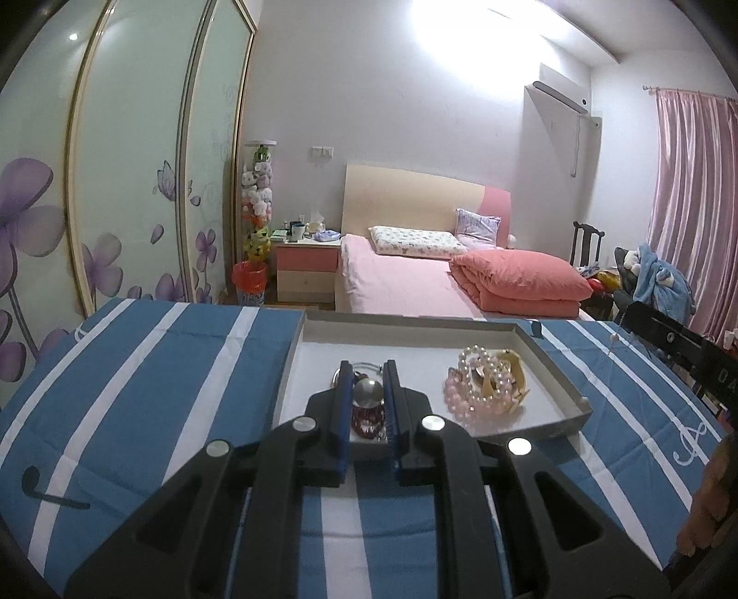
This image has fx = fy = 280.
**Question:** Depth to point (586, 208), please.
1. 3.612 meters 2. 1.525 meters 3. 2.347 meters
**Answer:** 3

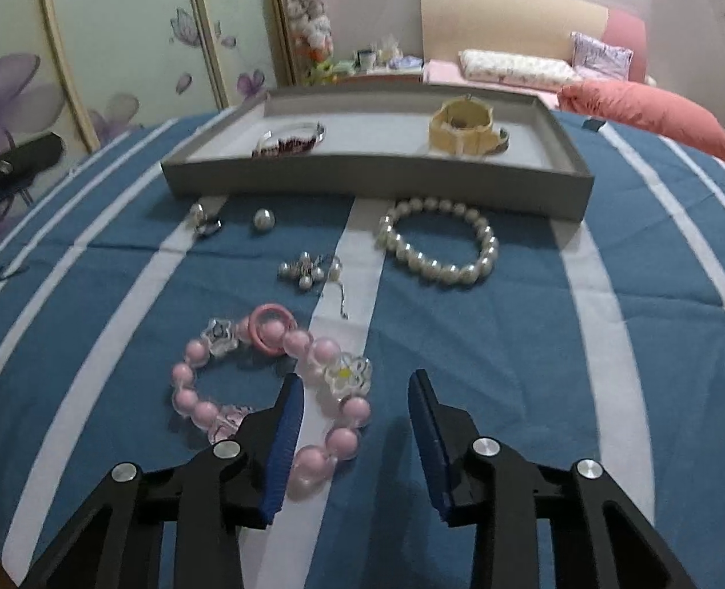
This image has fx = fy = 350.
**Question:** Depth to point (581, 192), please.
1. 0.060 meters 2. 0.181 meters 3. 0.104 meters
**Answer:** 2

